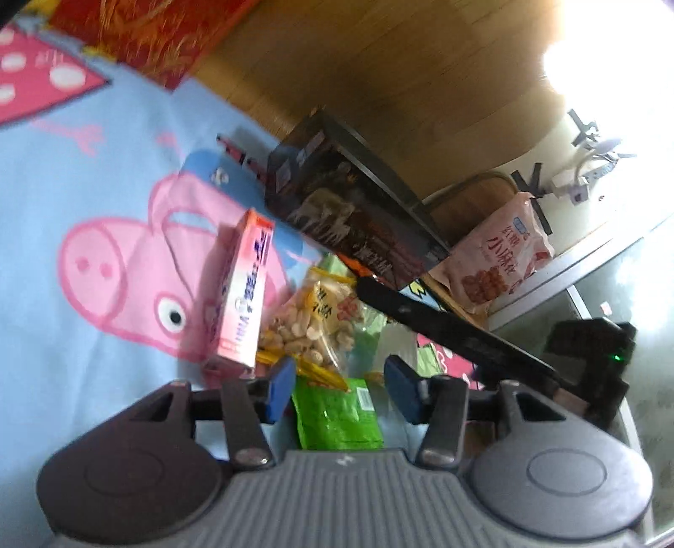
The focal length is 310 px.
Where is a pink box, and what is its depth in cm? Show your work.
Pixel: (244, 295)
Endpoints: (221, 289), (263, 296)
Size in pixels = √((263 − 221)² + (296 − 289)²) = 43 px
True size ≈ 2.3 cm
Distance = focal length × true size / size in pixels = 310 × 2.3 / 43 = 16.6 cm
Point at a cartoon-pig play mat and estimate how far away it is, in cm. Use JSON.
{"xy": [105, 177], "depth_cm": 13.9}
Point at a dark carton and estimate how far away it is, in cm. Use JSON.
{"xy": [358, 224], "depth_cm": 28.3}
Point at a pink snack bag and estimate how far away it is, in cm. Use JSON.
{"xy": [497, 257], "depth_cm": 49.5}
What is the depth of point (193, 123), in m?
0.24
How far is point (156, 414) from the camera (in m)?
0.07
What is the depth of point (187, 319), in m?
0.15
